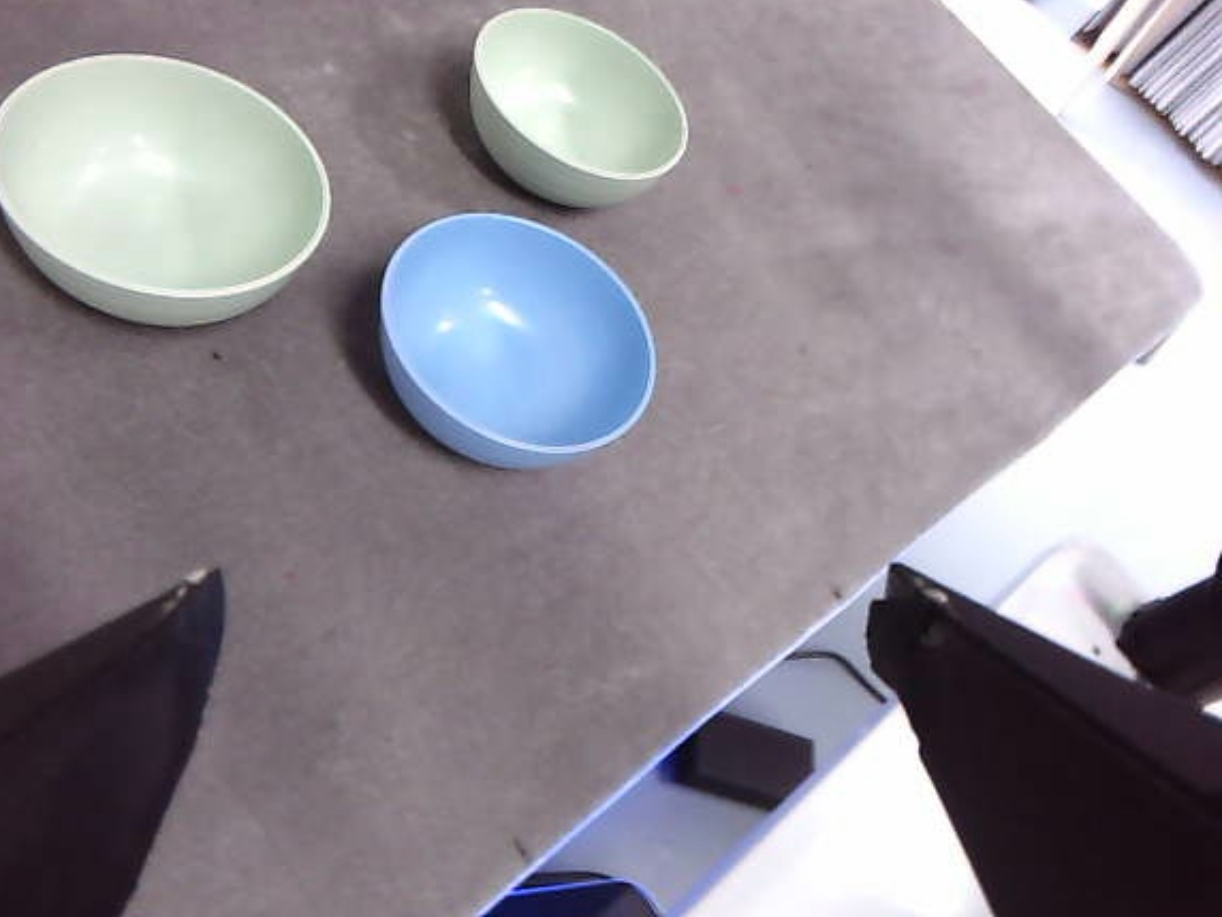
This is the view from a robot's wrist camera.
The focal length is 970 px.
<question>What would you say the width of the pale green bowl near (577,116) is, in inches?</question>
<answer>Roughly 5.7 inches.</answer>
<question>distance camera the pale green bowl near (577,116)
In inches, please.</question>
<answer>25.0 inches from the camera.</answer>
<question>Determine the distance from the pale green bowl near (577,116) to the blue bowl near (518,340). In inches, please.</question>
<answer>The distance is about 7.9 inches.</answer>
